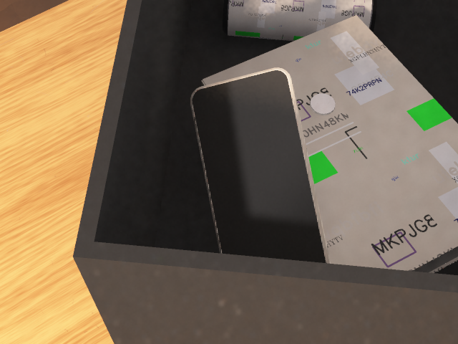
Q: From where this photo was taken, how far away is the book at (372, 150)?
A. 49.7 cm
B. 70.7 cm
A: A.
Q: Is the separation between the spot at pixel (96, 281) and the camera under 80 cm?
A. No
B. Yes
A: B.
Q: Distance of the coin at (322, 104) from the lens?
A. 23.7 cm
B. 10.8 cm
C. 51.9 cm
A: C.
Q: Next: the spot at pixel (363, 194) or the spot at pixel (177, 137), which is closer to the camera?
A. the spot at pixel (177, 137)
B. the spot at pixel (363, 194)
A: B.
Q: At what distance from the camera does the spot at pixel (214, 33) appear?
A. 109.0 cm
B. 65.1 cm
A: B.
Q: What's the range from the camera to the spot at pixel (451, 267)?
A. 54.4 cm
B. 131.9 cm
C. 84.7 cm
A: A.
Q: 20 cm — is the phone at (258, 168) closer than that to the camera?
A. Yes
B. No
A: B.
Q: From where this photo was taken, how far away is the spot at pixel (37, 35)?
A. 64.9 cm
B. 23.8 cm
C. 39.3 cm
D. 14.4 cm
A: A.
